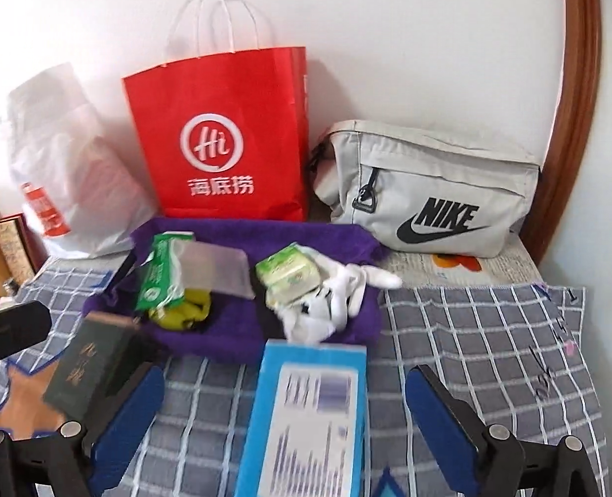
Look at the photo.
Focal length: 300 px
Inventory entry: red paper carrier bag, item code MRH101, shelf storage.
**Question:** Estimate how far the blue box near column 304, row 434 lies from the point near column 289, row 274 in the physical scene. (in m)
**Answer:** 0.177

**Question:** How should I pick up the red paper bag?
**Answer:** Lift it gently by its handles.

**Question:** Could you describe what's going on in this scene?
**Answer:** Various items sit on a surface covered with a dark checked cloth, with several bags lined up against a white wall. In the middle is a purple-lined container holding small packs and a white soft item, with boxes in front of it. Parts of a gripper show at the edges of the picture.

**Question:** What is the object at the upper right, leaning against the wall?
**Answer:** A light grey Nike bag.

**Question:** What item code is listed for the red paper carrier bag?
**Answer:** The item code listed for the red paper carrier bag is MRH101.

